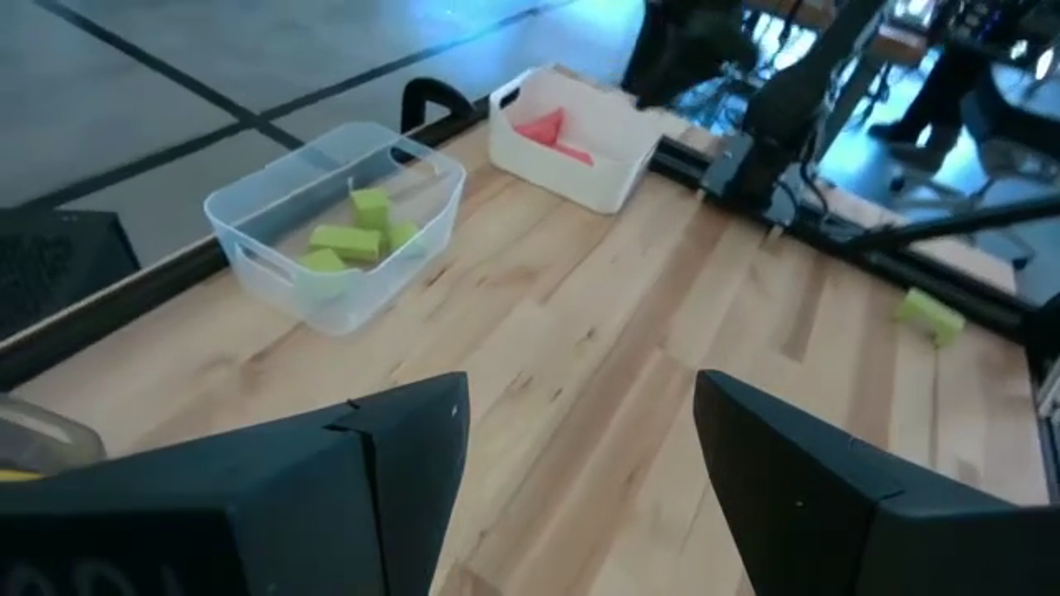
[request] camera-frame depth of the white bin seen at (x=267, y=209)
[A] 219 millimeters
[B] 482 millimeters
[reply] [B] 482 millimeters
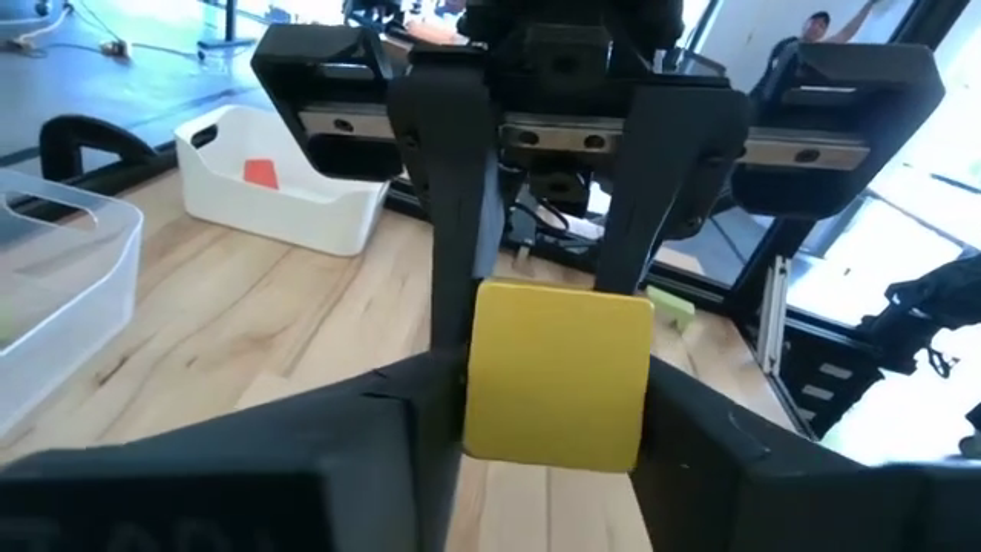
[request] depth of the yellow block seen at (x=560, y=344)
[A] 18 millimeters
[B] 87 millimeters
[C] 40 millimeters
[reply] [B] 87 millimeters
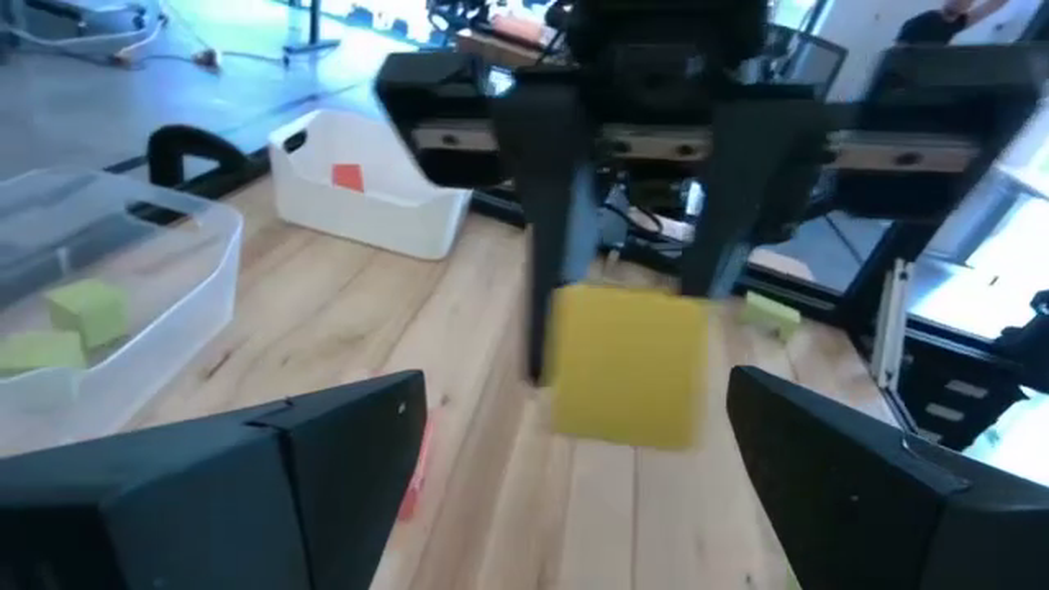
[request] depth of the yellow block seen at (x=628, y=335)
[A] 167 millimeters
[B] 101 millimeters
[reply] [B] 101 millimeters
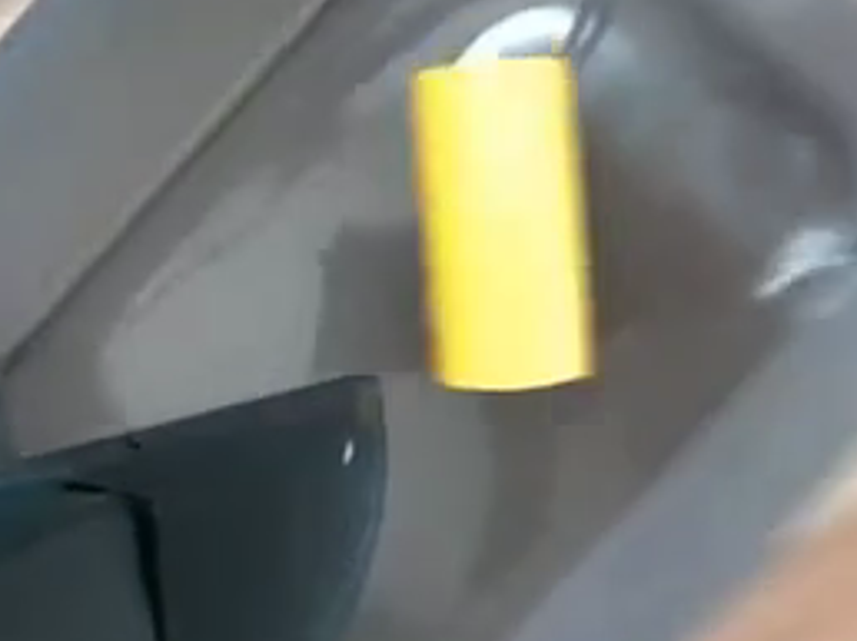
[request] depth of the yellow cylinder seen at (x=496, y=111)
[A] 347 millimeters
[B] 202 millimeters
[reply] [B] 202 millimeters
